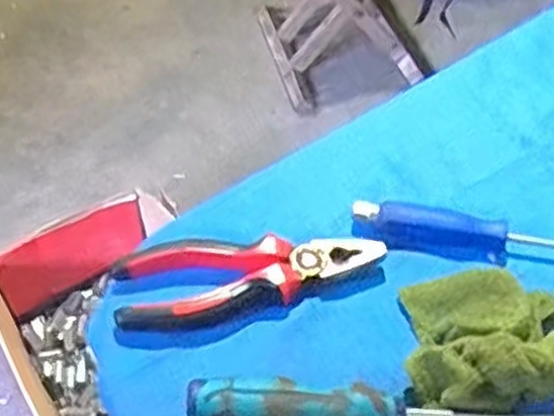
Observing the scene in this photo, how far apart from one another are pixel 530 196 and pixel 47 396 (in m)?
0.81

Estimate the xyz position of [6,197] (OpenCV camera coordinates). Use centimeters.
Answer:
(-49.5, -1.9, 135.5)

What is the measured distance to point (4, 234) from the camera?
130.0 cm

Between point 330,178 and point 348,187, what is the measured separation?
0.01m

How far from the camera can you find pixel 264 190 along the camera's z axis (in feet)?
1.61

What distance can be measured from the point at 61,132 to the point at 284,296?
116.4 cm

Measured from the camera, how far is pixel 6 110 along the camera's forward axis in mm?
1481

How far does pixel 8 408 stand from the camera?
1074mm

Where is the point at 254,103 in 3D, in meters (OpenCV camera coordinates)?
(-0.046, -0.206, 1.502)

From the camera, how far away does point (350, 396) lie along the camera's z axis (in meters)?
0.38

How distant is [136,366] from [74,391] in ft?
2.27

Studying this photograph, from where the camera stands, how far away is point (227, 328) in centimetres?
43.1

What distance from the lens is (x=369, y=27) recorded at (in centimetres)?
150.0

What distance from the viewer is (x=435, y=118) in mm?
546

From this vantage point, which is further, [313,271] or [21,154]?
[21,154]

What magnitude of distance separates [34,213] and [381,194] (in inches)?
39.20

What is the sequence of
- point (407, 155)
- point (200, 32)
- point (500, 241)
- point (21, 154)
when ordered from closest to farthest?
point (500, 241) < point (407, 155) < point (21, 154) < point (200, 32)

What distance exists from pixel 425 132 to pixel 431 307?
154 millimetres

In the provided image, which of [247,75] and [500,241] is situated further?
[247,75]

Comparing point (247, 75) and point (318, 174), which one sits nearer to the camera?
point (318, 174)

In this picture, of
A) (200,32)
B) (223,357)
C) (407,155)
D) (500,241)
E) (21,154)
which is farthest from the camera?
(200,32)

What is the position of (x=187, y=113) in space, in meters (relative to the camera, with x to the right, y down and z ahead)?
(-0.174, -0.182, 1.464)

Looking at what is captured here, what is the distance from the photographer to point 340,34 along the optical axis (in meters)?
1.51
